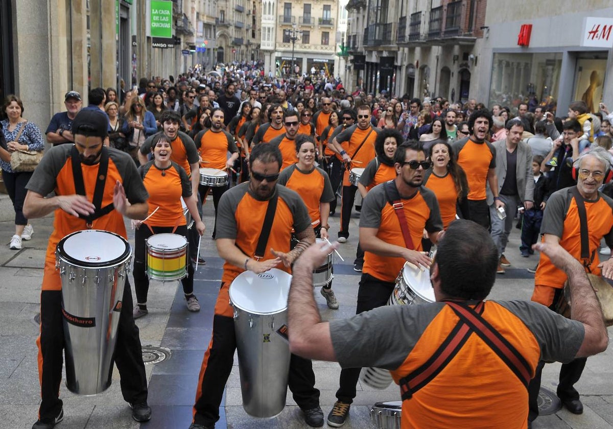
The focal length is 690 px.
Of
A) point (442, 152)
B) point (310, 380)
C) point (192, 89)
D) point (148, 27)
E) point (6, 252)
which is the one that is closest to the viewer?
point (310, 380)

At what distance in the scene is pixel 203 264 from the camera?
8906mm

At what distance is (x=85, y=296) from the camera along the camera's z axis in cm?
411

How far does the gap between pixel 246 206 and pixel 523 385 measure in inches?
101

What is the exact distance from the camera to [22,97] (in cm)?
1116

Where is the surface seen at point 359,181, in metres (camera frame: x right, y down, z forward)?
(0.62, -0.39, 8.12)

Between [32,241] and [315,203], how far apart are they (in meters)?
4.06

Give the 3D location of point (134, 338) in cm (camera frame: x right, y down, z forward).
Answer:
(-115, 83, 464)

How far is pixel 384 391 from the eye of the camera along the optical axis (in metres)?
5.49

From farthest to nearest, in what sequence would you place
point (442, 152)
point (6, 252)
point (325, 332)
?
point (6, 252) → point (442, 152) → point (325, 332)

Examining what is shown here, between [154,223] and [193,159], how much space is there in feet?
4.61

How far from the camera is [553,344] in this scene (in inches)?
97.8

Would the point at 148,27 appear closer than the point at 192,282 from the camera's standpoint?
No

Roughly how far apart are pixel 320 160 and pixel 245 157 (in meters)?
1.44

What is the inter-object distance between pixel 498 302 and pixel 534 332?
17 centimetres

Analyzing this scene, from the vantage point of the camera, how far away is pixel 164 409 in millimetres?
4914

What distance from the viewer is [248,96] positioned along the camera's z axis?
2377 centimetres

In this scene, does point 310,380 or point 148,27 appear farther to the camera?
point 148,27

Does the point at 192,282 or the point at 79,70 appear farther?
the point at 79,70

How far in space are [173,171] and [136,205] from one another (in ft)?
8.01

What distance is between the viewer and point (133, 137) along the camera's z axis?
1188 cm

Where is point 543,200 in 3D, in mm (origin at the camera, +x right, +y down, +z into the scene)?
(3350, -192, 9797)

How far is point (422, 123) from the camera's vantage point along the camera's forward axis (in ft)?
45.9
